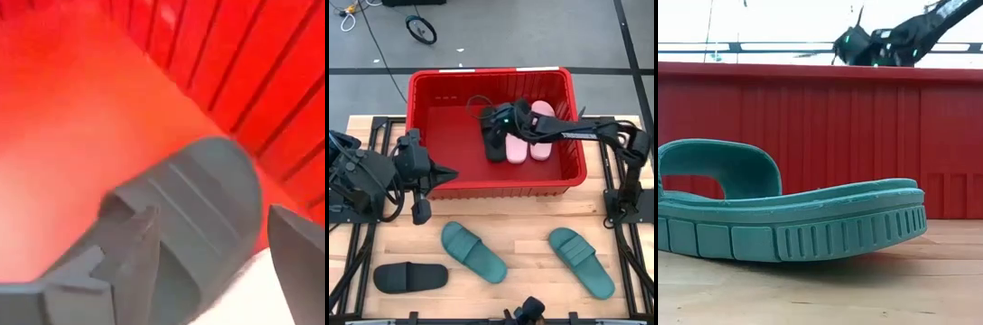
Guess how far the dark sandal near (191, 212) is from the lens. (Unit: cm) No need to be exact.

About 20 centimetres.

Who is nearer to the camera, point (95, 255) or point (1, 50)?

Point (95, 255).

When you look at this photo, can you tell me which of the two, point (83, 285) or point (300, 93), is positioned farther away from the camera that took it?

Point (300, 93).

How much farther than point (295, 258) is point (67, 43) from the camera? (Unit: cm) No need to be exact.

About 23 centimetres.

